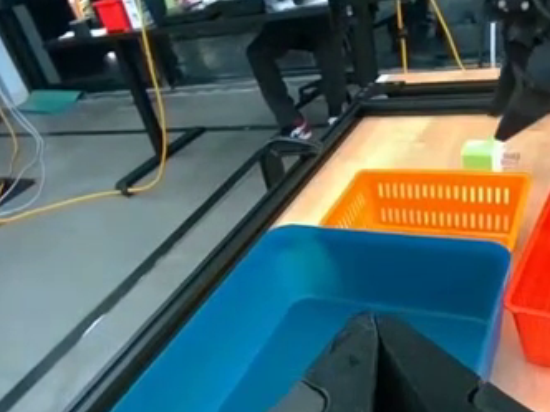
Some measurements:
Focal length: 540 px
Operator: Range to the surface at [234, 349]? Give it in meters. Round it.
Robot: 0.38 m
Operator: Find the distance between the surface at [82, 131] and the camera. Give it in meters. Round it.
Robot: 4.05 m
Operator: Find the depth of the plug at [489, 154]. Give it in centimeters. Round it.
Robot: 53 cm
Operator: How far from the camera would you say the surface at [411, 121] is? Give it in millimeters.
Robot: 723 mm
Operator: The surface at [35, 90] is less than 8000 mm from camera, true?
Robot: Yep
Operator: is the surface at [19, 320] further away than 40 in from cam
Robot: Yep
